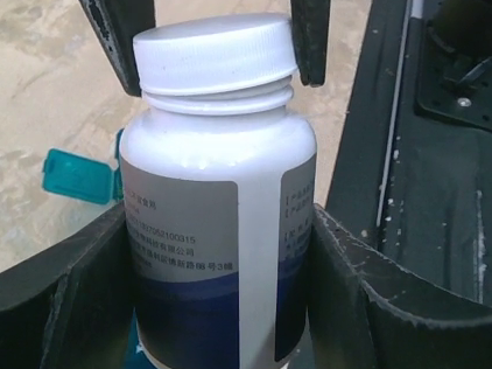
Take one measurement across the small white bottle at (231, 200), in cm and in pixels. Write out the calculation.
Real size ≈ 4.7 cm
Edge pixels: (126, 212), (313, 192)
Size in the image = √((313 − 126)² + (212 − 192)²) = 188 px
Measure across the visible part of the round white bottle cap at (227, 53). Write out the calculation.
Real size ≈ 3.6 cm
Edge pixels: (138, 66), (292, 44)
Size in the image = √((292 − 138)² + (66 − 44)²) = 156 px
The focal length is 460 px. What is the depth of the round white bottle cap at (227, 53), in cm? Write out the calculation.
Distance = focal length × real size ÷ size in the image = 460 × 3.6 ÷ 156 = 10.6 cm
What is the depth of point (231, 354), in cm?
10.9
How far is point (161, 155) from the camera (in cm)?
10.2
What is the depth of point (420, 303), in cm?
7.3
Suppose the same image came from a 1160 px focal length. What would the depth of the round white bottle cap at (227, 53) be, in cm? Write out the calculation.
Distance = focal length × real size ÷ size in the image = 1160 × 3.6 ÷ 156 = 26.8 cm
